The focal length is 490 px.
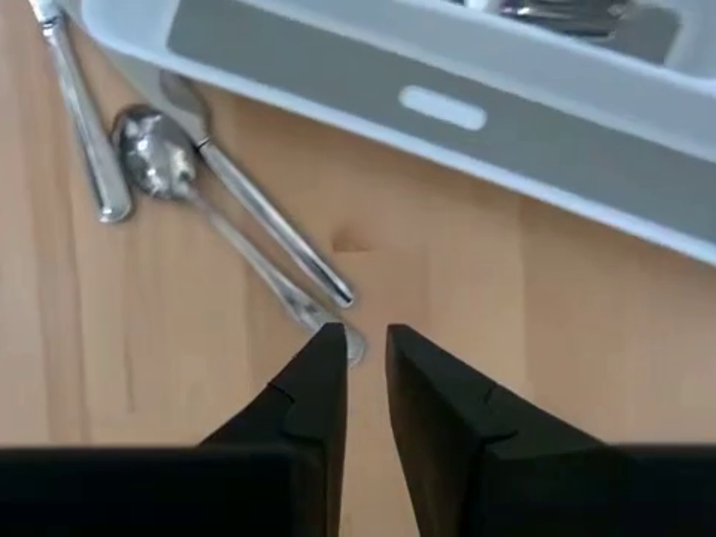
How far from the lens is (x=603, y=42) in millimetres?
237

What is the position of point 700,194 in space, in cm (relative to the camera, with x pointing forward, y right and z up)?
(24.2, 16.1, 3.5)

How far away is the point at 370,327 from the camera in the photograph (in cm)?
25.6

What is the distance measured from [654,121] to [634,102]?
0.015 meters

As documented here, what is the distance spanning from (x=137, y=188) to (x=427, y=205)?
15.4 cm

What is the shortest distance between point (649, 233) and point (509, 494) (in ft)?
0.679

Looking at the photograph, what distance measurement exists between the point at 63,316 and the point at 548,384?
0.263 meters

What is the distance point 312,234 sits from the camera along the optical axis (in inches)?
9.97

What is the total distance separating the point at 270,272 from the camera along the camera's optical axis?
255mm

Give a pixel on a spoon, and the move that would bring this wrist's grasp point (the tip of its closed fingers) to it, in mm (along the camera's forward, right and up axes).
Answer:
[154,152], offset (141, -110, 80)

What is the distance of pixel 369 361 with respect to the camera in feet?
0.842

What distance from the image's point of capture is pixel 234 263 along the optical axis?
0.837 ft

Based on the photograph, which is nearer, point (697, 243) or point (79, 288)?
point (697, 243)

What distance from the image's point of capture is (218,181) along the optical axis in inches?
9.94

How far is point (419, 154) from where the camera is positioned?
242mm

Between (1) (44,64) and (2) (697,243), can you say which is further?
(1) (44,64)

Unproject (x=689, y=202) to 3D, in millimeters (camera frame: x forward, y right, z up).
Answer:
(243, 157, 32)
